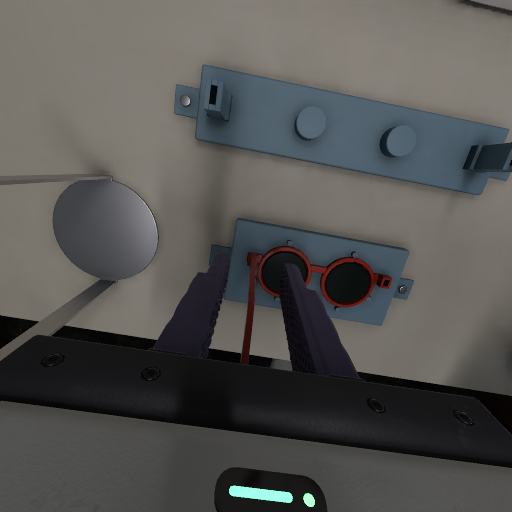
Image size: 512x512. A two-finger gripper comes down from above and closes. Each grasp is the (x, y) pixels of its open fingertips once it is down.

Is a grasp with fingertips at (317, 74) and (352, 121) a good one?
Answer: No

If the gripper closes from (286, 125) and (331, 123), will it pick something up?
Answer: Yes

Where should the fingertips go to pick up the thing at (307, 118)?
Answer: [[290, 103], [325, 146]]

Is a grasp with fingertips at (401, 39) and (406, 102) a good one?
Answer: No

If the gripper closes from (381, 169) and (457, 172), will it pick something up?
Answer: No

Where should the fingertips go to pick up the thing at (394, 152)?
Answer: [[393, 113], [398, 168]]

